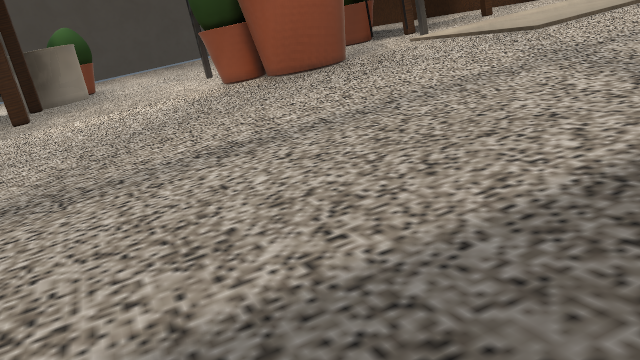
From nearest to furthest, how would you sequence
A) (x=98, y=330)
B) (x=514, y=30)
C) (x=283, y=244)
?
(x=98, y=330), (x=283, y=244), (x=514, y=30)

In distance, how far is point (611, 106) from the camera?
0.631 m

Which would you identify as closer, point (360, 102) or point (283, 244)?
point (283, 244)

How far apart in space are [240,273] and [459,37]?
186.5 cm

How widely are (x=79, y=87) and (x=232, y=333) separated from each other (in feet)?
11.453

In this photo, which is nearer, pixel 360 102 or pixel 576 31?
pixel 360 102

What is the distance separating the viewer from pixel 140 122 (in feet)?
4.936

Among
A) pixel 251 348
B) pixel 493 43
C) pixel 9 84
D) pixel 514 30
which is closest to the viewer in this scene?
pixel 251 348

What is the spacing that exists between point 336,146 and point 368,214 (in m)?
0.279

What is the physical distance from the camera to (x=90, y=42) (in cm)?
841.0

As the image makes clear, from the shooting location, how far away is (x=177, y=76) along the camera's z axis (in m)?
3.930

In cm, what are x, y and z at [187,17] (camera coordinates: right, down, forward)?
(-221.6, -271.8, 892.0)

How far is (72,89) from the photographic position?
3.353 meters

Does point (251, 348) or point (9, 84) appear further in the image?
point (9, 84)

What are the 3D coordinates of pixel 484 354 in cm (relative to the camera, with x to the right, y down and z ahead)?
(7.8, 8.3, 25.2)

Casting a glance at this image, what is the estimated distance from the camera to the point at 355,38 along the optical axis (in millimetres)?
3050

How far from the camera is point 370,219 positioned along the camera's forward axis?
0.446 metres

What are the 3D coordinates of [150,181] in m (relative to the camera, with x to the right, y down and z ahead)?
(-0.240, 0.002, 0.755)

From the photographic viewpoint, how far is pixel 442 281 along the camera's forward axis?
325 mm

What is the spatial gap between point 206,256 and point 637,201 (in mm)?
328

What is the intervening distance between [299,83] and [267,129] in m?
0.697

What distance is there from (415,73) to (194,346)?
1.087 metres

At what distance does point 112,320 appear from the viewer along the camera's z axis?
366mm
